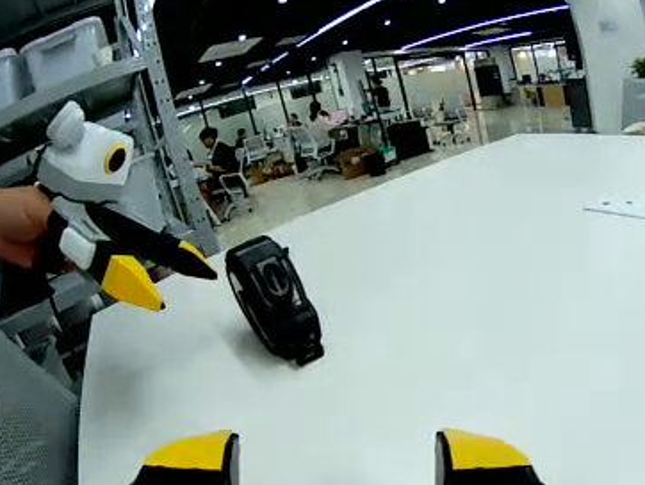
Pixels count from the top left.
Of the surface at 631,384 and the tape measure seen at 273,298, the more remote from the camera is the tape measure seen at 273,298.
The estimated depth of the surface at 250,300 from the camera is 288 millimeters.
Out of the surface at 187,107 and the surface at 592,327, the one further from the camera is the surface at 187,107.
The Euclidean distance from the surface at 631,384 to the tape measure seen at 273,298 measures 248 millimeters.
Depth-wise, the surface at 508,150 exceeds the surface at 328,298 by 451 millimeters.
